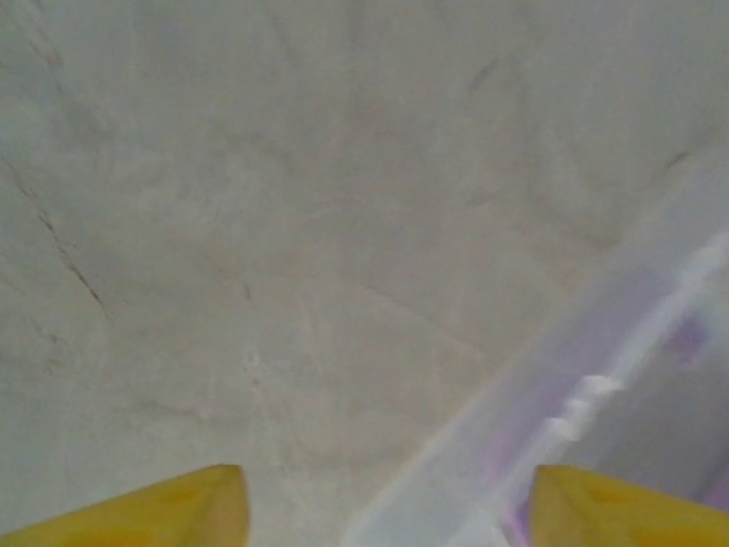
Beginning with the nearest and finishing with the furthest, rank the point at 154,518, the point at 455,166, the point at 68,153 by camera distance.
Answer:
the point at 154,518, the point at 68,153, the point at 455,166

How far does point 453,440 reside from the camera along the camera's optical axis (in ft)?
0.705

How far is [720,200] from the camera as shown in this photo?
26.8 centimetres

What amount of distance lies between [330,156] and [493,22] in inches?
2.98

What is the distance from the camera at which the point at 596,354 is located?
244mm

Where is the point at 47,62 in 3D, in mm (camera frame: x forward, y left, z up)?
(138, 75, 50)

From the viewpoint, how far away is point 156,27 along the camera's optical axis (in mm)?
148

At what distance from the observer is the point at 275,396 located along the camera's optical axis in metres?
0.179

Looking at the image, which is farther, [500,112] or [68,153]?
[500,112]

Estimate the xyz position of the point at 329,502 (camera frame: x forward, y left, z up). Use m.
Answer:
(0.194, 0.012, -0.077)

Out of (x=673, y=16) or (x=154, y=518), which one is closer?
(x=154, y=518)

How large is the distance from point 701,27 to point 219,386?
24.6 cm

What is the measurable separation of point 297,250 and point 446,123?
66mm

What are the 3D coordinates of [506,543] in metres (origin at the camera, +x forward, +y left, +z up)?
(0.236, -0.060, -0.113)

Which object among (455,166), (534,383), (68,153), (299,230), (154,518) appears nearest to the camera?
(154,518)

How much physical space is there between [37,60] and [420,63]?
0.350 feet

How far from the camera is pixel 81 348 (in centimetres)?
15.2

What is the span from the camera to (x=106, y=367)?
0.155 m

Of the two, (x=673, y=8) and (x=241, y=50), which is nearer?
(x=241, y=50)

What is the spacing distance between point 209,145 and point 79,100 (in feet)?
0.106

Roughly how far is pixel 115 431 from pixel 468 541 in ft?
0.473

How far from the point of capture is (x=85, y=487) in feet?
0.517

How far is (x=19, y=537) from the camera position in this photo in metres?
0.068
